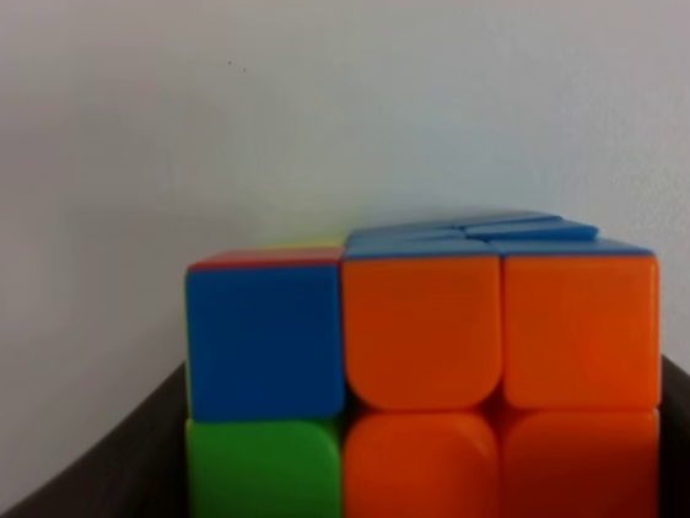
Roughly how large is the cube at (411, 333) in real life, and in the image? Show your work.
True size: about 1.8 cm
Edges: (344, 336), (501, 331)
Size in the image = sqrt((501 - 344)^2 + (336 - 331)^2) = 157 px
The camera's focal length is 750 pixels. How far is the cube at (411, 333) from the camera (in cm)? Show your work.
Depth = focal length * true size / size in the image = 750 * 1.8 / 157 = 8.6 cm
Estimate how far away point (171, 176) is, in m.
0.140
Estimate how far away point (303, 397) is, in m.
0.085
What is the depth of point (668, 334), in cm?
14.4
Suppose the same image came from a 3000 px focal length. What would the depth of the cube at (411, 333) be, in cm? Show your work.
Depth = focal length * true size / size in the image = 3000 * 1.8 / 157 = 34.4 cm
